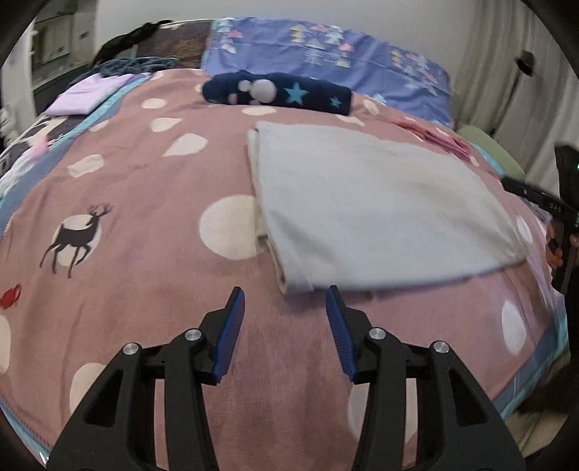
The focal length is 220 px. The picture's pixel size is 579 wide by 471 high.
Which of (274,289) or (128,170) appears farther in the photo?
(128,170)

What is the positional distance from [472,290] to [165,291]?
0.28m

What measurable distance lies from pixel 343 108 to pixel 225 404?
22.19 inches

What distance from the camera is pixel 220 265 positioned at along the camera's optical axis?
15.4 cm

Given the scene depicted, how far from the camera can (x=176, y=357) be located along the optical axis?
6.0 cm

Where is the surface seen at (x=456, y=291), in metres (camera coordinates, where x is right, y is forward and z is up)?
(0.162, 0.164, -0.052)

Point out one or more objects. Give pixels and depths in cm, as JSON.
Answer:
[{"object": "bed", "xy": [151, 254], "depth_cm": 15.5}, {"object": "pale folded garment", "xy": [379, 207], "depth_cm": 22.3}]

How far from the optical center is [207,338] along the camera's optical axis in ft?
0.24

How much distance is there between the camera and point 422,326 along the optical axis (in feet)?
0.45

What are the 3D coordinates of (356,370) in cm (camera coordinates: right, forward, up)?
(2.3, 6.3, -4.5)

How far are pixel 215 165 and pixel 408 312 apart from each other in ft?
0.80

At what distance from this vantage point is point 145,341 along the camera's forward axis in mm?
110

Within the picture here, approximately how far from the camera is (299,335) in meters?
0.13

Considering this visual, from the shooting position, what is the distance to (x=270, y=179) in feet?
0.69

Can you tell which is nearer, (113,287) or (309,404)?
(309,404)

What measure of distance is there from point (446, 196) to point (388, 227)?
0.17 m

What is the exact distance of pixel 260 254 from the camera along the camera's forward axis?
0.534 ft

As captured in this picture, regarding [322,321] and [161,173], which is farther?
[161,173]
